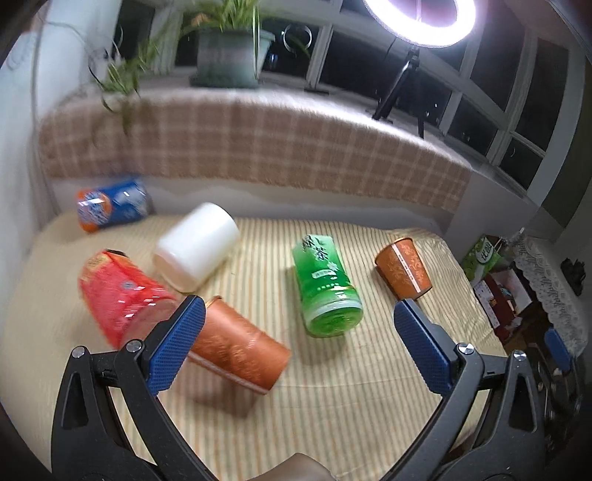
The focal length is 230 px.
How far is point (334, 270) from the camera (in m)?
0.25
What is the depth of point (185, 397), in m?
0.15
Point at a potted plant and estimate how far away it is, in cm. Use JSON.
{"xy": [233, 47], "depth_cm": 26.9}
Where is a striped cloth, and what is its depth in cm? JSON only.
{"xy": [350, 403], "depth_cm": 18.6}
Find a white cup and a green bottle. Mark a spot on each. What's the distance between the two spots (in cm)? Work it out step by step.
White cup: pixel (194, 248), depth ≈ 22.1 cm
Green bottle: pixel (332, 304), depth ≈ 21.2 cm
Offset in the image plane ≈ 15.1 cm
Depth offset = 22.1 − 21.2 = 0.9 cm
Distance = √(offset in the image plane² + depth offset²) = √(15.1² + 0.9²) = 15.1 cm
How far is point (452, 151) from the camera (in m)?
0.43
